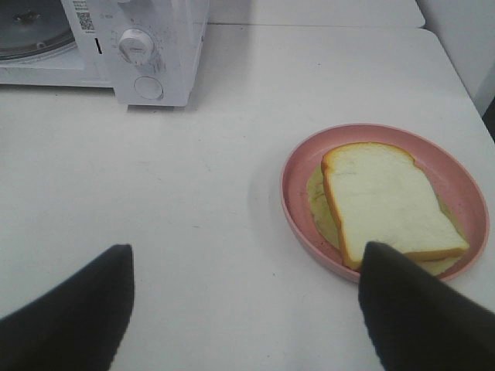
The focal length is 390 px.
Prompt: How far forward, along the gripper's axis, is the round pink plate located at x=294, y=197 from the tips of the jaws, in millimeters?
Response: Estimated 285 millimeters.

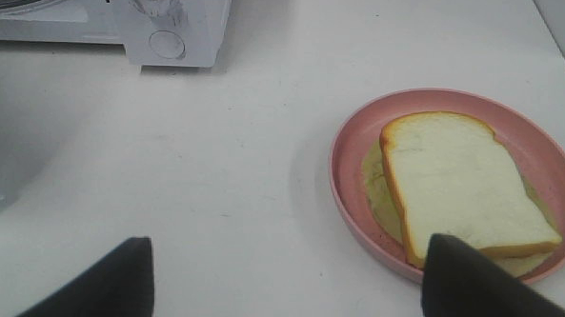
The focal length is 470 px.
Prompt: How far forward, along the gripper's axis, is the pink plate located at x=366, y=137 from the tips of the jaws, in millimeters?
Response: Estimated 328 millimeters.

